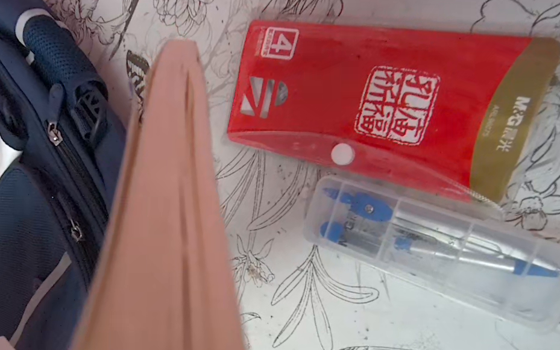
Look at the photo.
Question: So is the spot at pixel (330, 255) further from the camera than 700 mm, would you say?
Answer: nope

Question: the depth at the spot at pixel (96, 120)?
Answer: 29.6 cm

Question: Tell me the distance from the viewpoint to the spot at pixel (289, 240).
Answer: 29.4 cm

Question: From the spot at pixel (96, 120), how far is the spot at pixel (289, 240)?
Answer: 16.7 cm

